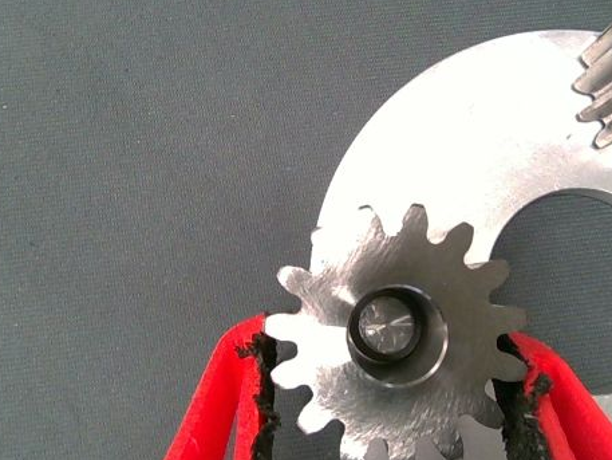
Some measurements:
From the lens, the spot at x=166, y=173 is about 143 mm away.
From the lens, the spot at x=42, y=354 is about 138 mm away.
From the lens, the spot at x=185, y=101 is about 146 mm away.
From the lens, the spot at x=575, y=144 is about 133 mm away.
From the lens, the spot at x=269, y=240 is about 140 mm away.
From the lens, the spot at x=367, y=404 is about 79 mm away.
In this image, the depth of the spot at x=39, y=411 is roughly 136 mm.
